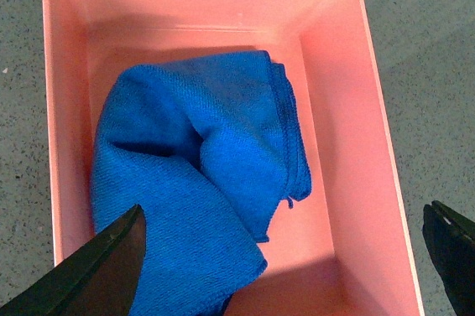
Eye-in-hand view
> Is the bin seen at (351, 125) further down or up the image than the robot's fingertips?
The bin seen at (351, 125) is further up in the image.
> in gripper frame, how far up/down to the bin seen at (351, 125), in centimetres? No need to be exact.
It's 8 cm down in the gripper's frame.
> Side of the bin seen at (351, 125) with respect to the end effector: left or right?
My answer: right.
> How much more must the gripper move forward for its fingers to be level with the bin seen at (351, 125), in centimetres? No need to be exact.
It's 20 cm.
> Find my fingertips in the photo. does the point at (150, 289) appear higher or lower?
The point at (150, 289) is lower in the photo.
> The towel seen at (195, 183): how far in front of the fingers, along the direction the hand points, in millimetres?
About 132 mm along the axis.
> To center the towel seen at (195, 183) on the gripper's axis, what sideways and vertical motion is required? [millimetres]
It's 51 mm left and 92 mm down.
